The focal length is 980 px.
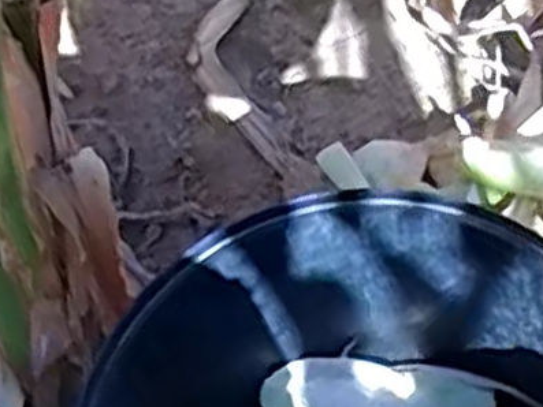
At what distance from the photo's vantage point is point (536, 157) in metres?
0.880

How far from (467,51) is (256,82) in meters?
0.267

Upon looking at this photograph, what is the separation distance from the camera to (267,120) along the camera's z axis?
1.096 m

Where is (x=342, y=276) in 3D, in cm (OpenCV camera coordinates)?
(4.7, 4.8, 64.9)

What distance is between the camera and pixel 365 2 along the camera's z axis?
52.63 inches

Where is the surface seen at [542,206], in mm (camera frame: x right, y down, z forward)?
(249, 3, 900)

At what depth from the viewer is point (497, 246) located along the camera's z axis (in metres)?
0.576

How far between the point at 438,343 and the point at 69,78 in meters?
0.619

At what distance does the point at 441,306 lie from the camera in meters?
0.718

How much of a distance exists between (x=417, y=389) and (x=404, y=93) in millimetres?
548

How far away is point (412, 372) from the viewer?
73.1 cm

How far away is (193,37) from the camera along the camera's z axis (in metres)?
1.200

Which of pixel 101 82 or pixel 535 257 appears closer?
pixel 535 257

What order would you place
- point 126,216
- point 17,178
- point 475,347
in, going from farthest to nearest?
1. point 126,216
2. point 475,347
3. point 17,178

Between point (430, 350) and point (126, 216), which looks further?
point (126, 216)

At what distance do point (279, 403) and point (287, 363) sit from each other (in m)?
0.029

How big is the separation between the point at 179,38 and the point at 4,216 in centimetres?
59.4

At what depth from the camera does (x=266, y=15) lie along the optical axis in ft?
4.309

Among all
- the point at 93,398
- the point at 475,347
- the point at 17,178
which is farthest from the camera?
the point at 475,347

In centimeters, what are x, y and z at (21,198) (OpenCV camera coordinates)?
(-16.9, -0.3, 65.5)

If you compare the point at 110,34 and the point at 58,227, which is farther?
the point at 110,34

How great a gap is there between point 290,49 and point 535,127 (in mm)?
389

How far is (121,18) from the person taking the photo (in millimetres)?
1206
